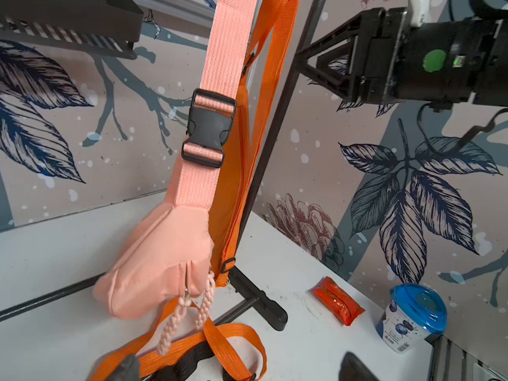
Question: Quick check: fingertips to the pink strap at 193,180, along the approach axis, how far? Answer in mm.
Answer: 175 mm

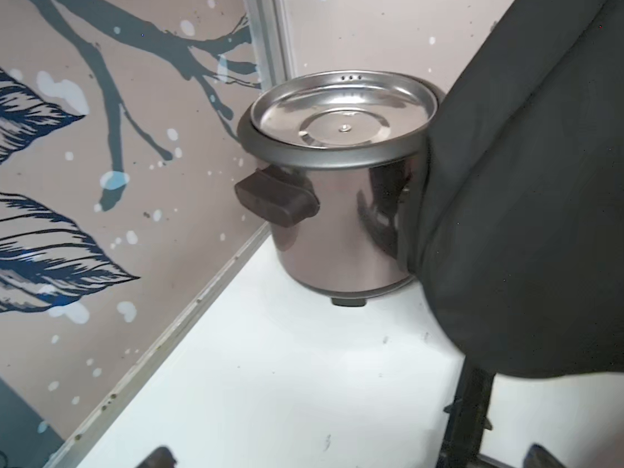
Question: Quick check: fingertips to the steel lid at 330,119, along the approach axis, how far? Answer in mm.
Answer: 338 mm

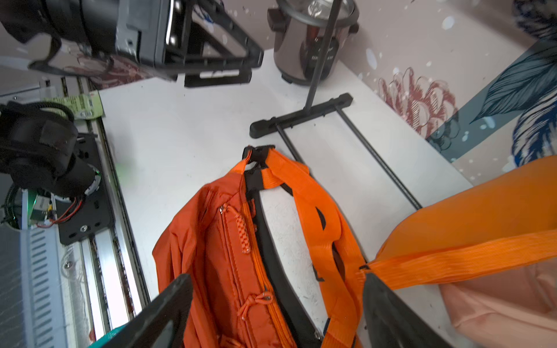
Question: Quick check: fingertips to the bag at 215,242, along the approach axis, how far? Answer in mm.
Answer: 166 mm

